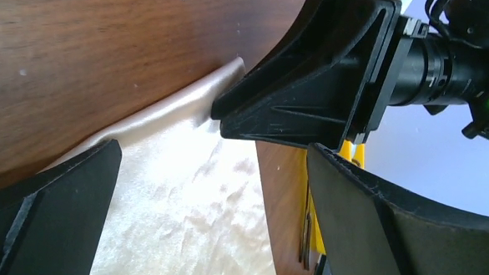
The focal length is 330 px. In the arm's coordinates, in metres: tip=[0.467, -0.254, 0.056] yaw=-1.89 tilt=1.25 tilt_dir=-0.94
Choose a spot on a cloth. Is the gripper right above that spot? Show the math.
Cloth: pixel (185, 230)
Where the gripper would land: (138, 143)
Offset right in the picture ≈ 0.046 m
Offset up in the picture ≈ -0.060 m
Picture right, in the arm's axes = (cos(yaw), sin(yaw)) = (cos(-1.89), sin(-1.89)) = (-0.314, -0.949)
Picture up, in the arm's axes = (-sin(yaw), cos(yaw)) = (0.949, -0.314)
Move = offset right × picture right + offset up × picture up = 0.046 × (-0.314, -0.949) + (-0.060) × (0.949, -0.314) = (-0.071, -0.025) m
Goal = tip + move = (0.467, -0.254) + (-0.071, -0.025) = (0.396, -0.279) m
Length of the move = √((-0.071)² + (-0.025)²) = 0.075 m
Lined up (within 0.02 m)? 0.075 ≥ 0.02, so no
